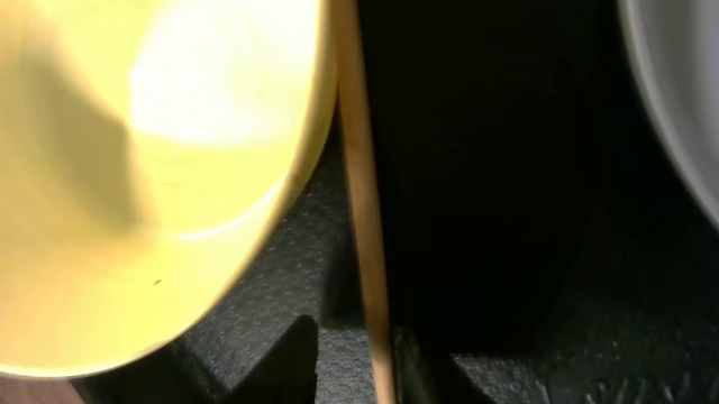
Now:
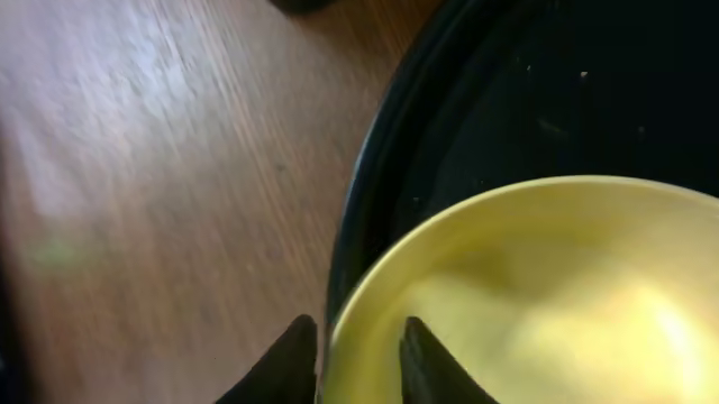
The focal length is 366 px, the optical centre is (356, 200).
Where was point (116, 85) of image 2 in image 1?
out of view
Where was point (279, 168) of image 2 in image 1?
out of view
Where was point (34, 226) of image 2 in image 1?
out of view
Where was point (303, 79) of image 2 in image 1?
out of view
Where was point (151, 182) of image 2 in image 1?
out of view
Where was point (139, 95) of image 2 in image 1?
out of view
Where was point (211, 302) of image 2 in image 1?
out of view
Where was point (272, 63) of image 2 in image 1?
out of view
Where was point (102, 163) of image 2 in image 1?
out of view
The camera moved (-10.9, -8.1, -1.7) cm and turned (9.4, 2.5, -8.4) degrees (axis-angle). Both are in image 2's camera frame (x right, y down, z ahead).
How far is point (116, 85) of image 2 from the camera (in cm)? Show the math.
Same point in image 1: out of view, so can't triangulate
Estimated depth ≈ 17.1 cm
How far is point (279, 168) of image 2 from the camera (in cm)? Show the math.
Same point in image 1: out of view, so can't triangulate
Estimated depth ≈ 15.1 cm
